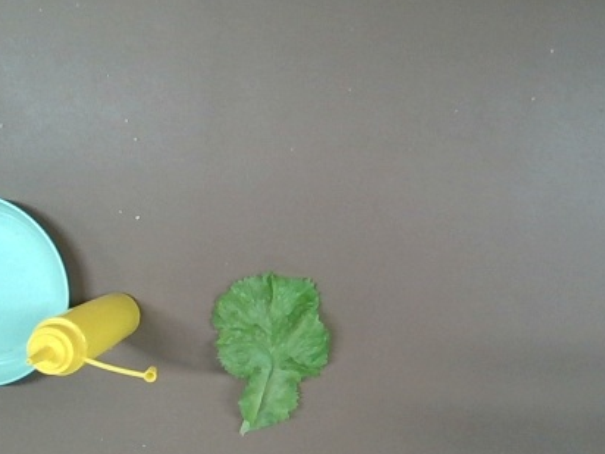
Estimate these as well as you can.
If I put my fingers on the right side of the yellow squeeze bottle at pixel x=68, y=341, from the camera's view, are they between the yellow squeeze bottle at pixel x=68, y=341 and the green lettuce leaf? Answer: yes
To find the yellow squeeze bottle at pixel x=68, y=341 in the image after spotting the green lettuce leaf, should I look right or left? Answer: left
